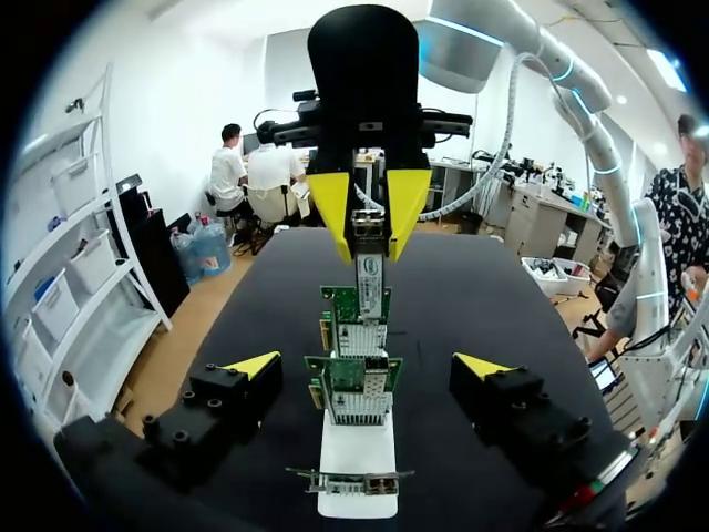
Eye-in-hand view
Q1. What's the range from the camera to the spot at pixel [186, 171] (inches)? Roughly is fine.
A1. 66

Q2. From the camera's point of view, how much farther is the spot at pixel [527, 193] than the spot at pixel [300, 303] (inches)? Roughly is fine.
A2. 43

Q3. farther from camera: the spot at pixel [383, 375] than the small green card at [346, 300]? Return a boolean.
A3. false

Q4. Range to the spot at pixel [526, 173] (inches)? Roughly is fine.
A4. 63

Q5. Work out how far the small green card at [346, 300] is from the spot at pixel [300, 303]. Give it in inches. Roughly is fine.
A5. 8

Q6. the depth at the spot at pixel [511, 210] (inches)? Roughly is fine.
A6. 70

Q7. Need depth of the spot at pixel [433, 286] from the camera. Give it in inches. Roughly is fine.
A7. 18

